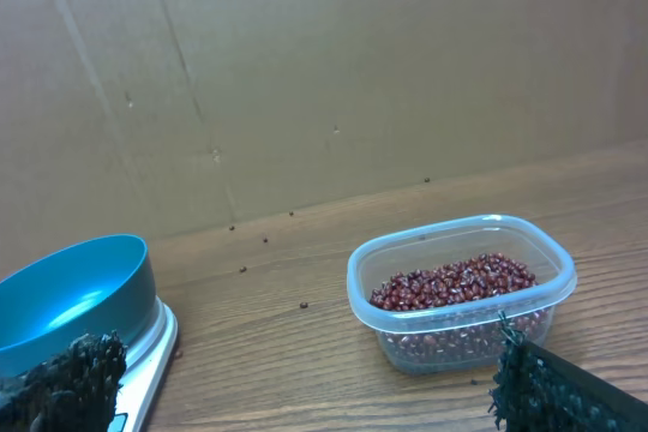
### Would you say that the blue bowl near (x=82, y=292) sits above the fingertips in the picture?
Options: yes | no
yes

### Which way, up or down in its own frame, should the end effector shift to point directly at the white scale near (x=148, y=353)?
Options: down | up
down

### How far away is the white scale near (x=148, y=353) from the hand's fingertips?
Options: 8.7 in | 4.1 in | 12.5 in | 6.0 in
12.5 in

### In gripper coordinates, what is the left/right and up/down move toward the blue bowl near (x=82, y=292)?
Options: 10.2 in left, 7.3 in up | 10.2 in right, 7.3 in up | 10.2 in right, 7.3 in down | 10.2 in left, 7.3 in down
10.2 in left, 7.3 in down

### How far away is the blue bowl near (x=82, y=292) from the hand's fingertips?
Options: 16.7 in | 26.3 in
16.7 in

